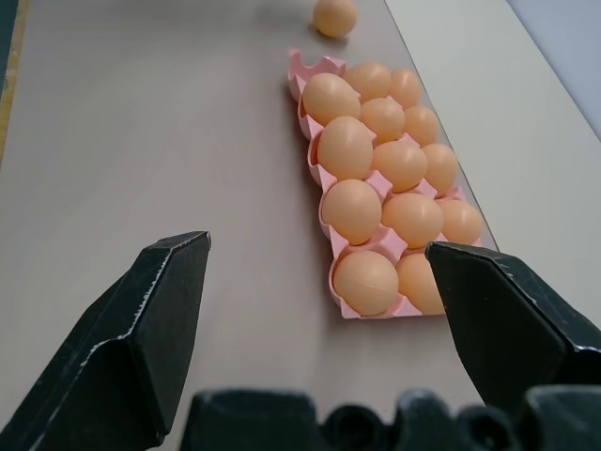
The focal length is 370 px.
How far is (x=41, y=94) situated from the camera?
0.225m

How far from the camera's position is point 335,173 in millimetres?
250

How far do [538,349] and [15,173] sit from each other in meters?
0.238

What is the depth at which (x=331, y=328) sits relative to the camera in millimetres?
230

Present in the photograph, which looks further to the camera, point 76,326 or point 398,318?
point 398,318

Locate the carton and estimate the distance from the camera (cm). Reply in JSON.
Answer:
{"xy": [304, 69], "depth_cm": 32.0}

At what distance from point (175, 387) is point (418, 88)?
341 mm

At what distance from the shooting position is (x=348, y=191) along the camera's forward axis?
0.233m

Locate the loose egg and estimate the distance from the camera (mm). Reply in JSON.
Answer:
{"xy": [333, 18], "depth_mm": 366}

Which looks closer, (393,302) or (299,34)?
(393,302)

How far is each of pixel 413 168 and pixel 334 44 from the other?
0.640ft

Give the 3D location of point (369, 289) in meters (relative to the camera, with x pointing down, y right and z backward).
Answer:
(0.037, 0.041, -0.209)

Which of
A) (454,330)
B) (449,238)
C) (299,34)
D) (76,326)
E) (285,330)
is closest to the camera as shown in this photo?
(76,326)

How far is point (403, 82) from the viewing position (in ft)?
1.091

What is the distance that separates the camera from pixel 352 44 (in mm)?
402

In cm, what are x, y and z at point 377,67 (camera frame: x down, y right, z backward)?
(-13.5, 6.9, -31.7)

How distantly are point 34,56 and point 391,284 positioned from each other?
26.6cm

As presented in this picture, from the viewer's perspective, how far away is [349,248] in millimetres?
236

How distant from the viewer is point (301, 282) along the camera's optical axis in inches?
9.37
